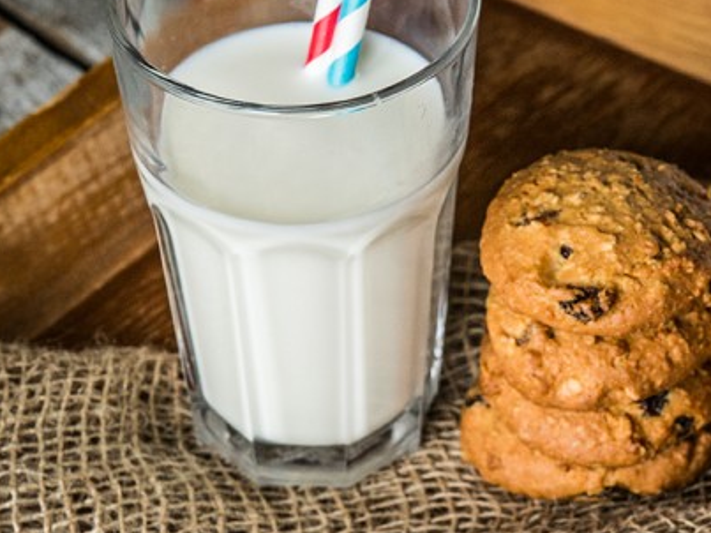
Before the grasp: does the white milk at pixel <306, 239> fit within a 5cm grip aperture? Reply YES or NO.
NO.
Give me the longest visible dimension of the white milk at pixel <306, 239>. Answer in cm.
10.2
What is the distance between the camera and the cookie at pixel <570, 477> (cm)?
56.8
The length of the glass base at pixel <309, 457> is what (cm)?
5.7
